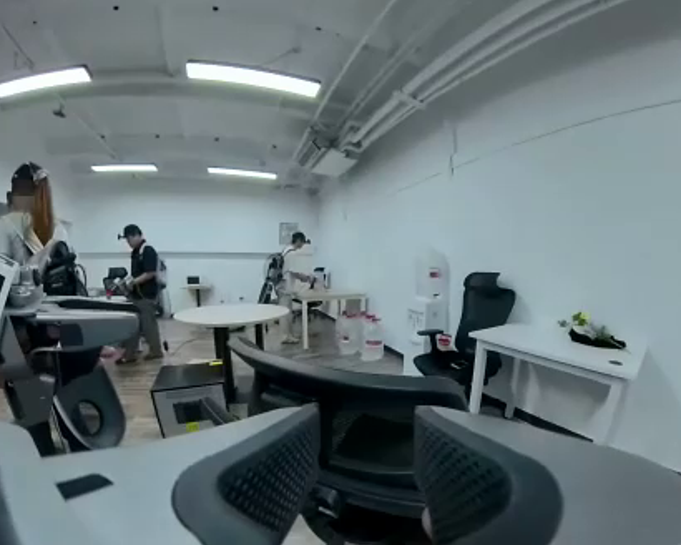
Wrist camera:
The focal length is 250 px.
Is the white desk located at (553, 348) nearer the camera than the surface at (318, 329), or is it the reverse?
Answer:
The white desk located at (553, 348), it seems.
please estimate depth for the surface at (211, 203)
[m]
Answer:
Depth: 8.049 m.
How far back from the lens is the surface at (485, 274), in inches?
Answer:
That's 101.3 in.
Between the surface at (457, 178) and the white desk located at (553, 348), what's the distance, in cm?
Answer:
Looks like 257.6 cm.
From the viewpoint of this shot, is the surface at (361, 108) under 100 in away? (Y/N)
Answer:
N
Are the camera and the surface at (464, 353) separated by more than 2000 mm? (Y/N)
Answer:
Y
